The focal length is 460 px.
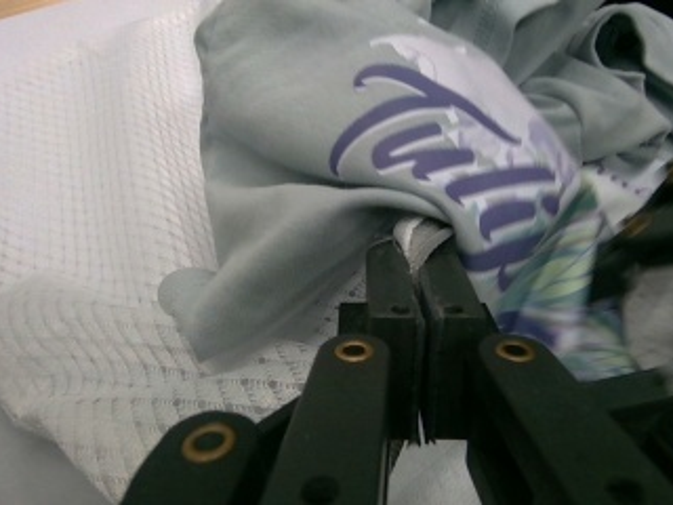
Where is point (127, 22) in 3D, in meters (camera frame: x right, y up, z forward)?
(-0.140, 0.155, 0.312)

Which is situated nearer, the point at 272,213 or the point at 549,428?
the point at 549,428

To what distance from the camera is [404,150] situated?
0.327 ft

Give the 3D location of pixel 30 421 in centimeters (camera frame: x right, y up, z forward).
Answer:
(-9.7, -5.4, 15.0)

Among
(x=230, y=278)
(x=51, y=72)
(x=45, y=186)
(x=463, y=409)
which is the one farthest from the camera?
(x=51, y=72)

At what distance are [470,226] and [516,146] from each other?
0.094ft

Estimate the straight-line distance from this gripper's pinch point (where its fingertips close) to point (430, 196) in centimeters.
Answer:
2.5

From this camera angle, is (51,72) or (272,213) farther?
(51,72)

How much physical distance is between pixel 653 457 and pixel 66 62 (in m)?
0.333

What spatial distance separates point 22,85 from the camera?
0.870 feet

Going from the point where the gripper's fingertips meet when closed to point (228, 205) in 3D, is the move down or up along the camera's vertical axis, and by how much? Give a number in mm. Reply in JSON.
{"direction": "up", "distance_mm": 21}

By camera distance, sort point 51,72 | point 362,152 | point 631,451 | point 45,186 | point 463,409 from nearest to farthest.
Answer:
point 631,451, point 463,409, point 362,152, point 45,186, point 51,72

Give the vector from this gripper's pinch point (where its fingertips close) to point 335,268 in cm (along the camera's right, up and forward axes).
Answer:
(-1.6, 0.3, 0.9)

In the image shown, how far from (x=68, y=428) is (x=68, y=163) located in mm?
142

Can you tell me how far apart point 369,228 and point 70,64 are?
0.850 feet

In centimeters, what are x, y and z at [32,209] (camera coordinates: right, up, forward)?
(-13.6, 1.9, 21.1)

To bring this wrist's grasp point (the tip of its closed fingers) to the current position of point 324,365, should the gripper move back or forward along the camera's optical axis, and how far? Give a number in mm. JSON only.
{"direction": "back", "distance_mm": 44}

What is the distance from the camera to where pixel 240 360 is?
0.147 m

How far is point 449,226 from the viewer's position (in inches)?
3.98

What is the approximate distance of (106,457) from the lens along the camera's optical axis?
0.131 m

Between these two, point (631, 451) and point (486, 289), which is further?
point (486, 289)

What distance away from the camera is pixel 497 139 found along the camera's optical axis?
0.108 m

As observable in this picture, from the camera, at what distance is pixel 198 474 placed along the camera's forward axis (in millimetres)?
53

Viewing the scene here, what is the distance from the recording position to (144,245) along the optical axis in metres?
0.200

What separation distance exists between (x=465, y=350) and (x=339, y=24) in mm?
89

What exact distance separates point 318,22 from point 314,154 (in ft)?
0.127

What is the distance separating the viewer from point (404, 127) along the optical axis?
0.333ft
